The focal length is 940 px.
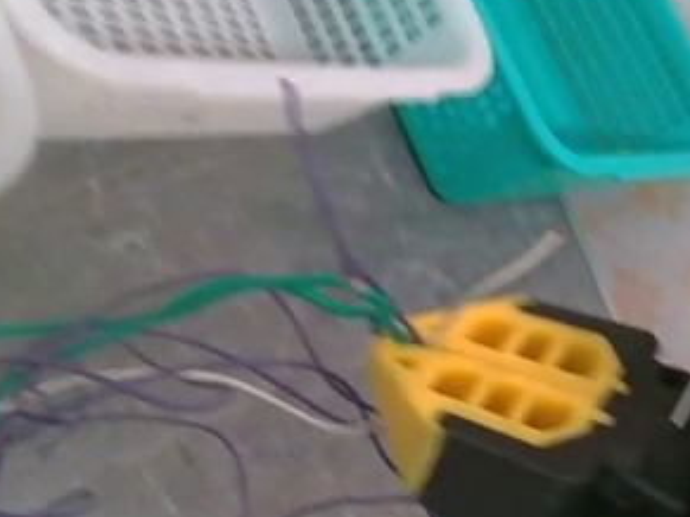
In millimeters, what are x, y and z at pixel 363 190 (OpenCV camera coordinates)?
(11, -38, 543)

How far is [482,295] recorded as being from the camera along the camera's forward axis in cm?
56.5

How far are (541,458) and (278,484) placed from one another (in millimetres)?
226

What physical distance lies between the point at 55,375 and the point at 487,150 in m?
0.275

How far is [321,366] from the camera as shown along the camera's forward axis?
1.511ft

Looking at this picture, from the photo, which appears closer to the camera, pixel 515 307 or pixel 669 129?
pixel 515 307

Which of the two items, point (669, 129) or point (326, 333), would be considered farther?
point (669, 129)

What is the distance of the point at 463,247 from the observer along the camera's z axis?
0.577 m

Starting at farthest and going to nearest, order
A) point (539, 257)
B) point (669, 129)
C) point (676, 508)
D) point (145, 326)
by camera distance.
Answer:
point (669, 129) → point (539, 257) → point (145, 326) → point (676, 508)

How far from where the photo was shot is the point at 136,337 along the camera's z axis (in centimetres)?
40.4

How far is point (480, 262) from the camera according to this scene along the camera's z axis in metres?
0.579

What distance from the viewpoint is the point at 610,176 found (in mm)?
514

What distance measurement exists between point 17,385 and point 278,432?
12.0 cm

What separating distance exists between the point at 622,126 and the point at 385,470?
1.220 ft

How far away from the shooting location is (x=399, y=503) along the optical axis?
450 mm

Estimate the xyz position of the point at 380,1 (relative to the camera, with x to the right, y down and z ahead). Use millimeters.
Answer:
(20, -140, 517)

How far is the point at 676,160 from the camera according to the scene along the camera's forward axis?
0.571 meters

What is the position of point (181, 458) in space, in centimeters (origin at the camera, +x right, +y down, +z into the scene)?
(-6.8, 8.4, 39.0)

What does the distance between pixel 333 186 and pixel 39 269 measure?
18.8 centimetres

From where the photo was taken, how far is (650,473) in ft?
0.660

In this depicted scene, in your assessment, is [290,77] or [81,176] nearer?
[290,77]

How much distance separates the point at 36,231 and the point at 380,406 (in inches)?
8.36

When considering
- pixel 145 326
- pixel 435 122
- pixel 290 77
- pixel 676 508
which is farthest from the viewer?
pixel 435 122
